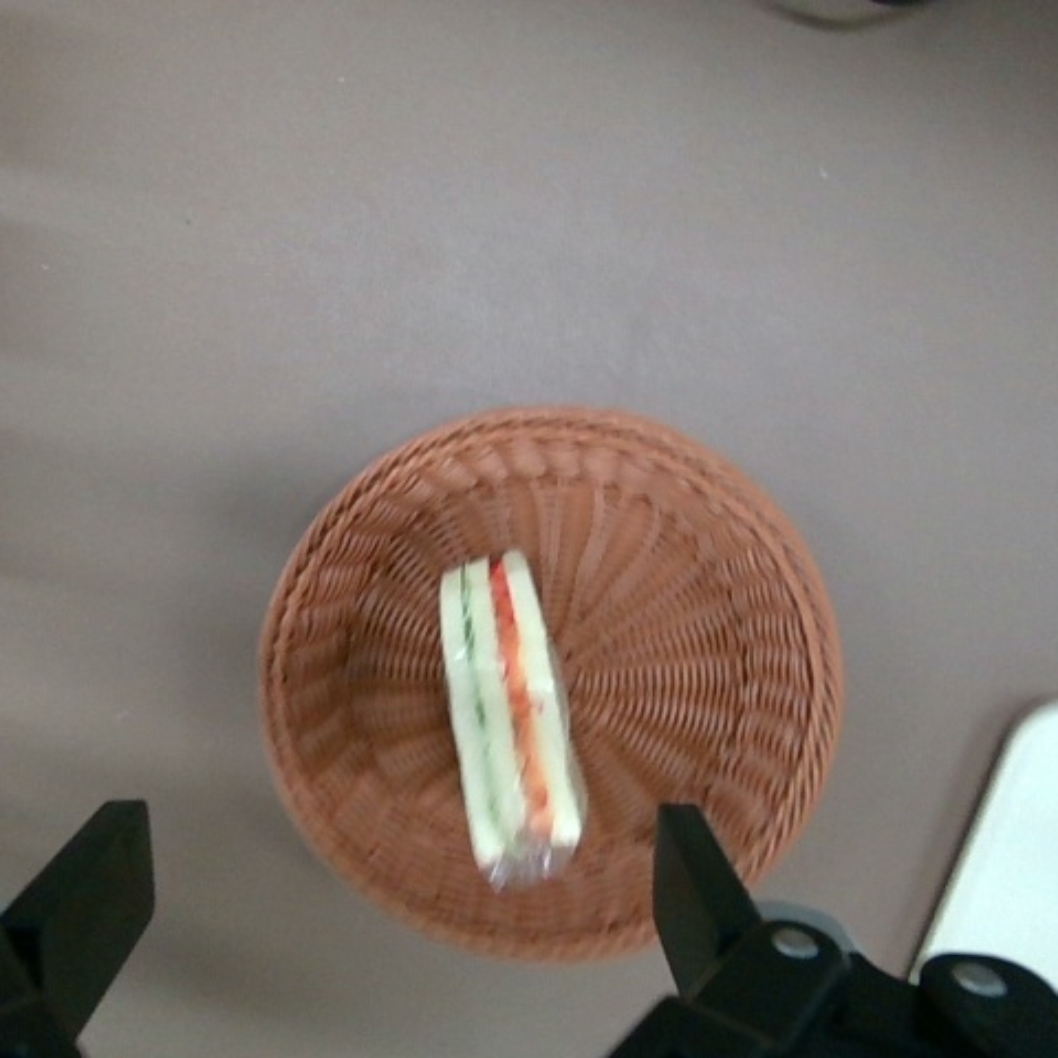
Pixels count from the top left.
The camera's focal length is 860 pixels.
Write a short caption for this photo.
Wrapped sandwich in a wicker basket
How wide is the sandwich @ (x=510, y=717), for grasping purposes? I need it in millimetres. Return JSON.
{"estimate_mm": 53}
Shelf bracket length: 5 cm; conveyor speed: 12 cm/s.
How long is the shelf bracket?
The shelf bracket is 5 cm long.
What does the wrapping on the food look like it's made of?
Clear plastic film
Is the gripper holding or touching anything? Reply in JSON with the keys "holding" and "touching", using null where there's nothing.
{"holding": null, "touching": null}
